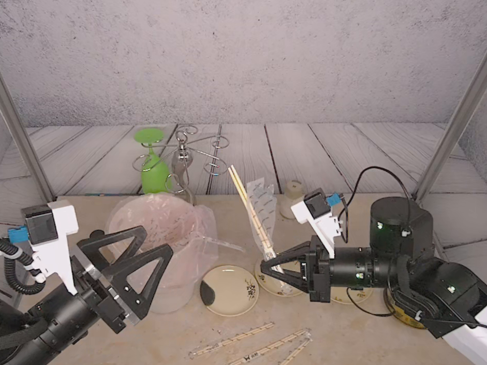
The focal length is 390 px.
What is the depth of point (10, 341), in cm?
35.1
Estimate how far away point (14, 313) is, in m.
0.36
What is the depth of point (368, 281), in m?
0.54
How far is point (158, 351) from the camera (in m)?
0.91
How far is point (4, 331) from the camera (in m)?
0.34
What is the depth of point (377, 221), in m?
0.49
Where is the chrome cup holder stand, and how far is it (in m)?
(183, 149), 0.926 m
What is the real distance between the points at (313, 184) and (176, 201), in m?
0.55
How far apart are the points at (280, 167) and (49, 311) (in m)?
0.92
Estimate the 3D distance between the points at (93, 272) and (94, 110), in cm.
75.6
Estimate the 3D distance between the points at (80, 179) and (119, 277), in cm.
92.3
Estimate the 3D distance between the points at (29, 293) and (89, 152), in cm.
82.3
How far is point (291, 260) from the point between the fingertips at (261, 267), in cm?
5.3
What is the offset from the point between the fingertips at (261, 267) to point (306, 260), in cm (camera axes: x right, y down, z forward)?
5.6, -1.4, -4.7
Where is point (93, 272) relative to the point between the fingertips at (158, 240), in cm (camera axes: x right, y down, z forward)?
-6.0, 3.1, -4.7
